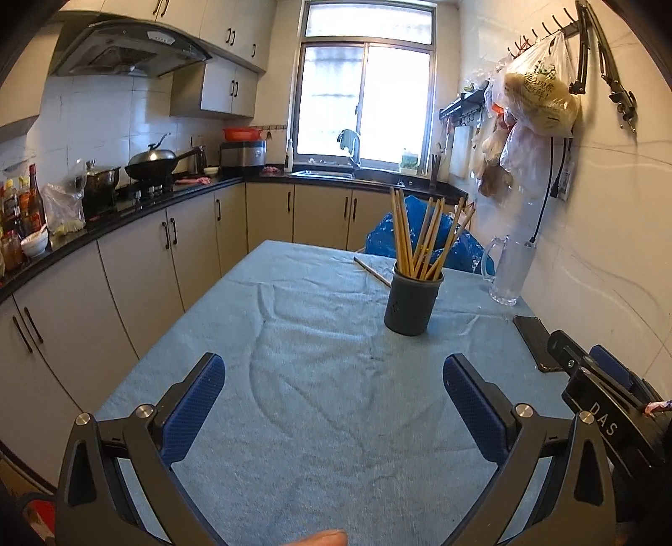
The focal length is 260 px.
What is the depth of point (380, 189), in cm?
147.4
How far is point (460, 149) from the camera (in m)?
1.427
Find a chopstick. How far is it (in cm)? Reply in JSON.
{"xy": [355, 258], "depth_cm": 62.9}
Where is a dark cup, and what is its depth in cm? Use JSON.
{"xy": [411, 298], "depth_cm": 36.9}
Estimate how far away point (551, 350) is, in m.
0.346
